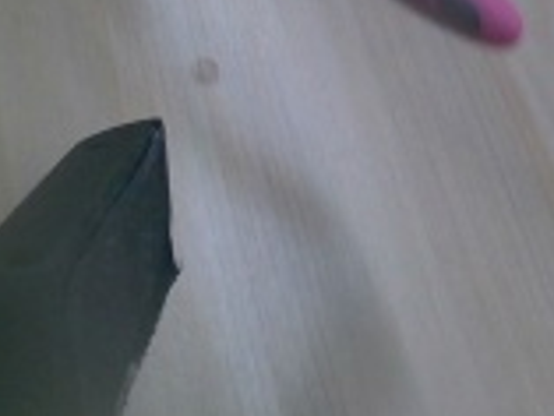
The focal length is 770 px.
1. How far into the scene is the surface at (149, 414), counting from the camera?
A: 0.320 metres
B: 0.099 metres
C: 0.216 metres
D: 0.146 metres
D: 0.146 metres
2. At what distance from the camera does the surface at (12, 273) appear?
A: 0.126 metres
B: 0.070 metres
B: 0.070 metres
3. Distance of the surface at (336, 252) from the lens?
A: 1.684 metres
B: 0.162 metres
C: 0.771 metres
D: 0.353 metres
B: 0.162 metres
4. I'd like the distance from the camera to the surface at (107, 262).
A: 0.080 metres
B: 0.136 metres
A: 0.080 metres
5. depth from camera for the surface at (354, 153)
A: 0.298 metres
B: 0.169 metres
B: 0.169 metres
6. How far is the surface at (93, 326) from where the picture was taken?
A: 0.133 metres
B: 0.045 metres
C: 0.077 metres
C: 0.077 metres
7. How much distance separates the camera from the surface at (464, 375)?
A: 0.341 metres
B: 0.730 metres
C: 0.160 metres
C: 0.160 metres
